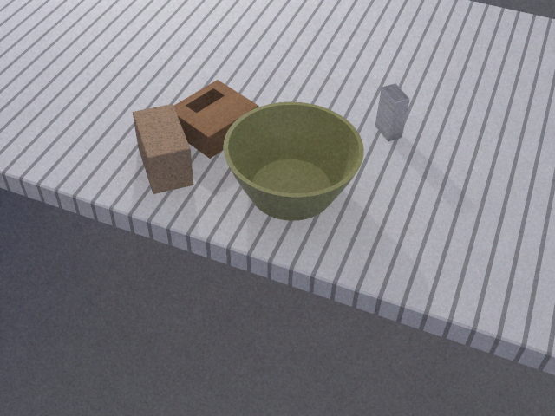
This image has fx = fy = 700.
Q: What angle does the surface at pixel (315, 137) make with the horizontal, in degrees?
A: 67°
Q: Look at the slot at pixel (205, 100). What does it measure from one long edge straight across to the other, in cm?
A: 1.9 centimeters
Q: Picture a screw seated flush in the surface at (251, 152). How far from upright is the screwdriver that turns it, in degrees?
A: 67°
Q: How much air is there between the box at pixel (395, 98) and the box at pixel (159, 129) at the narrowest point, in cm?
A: 23.0 centimeters
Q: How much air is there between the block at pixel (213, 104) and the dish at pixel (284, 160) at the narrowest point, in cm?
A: 3.5 centimeters
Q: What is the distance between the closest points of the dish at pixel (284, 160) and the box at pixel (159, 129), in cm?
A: 3.6 centimeters
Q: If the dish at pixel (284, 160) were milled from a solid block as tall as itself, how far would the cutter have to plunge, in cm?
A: 5.9 centimeters
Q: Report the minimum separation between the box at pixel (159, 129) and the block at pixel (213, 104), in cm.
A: 0.6 centimeters
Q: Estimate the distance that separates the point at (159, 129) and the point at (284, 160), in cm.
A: 14.2 centimeters
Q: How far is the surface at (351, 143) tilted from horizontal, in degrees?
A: 71°
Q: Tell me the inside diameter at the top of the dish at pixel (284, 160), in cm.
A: 13.4 centimeters
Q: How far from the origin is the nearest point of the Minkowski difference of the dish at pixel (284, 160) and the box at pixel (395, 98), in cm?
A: 6.7 centimeters
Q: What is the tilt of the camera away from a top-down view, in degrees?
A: 43°
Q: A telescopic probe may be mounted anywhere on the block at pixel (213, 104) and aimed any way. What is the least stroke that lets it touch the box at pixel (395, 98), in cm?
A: 13.9 centimeters
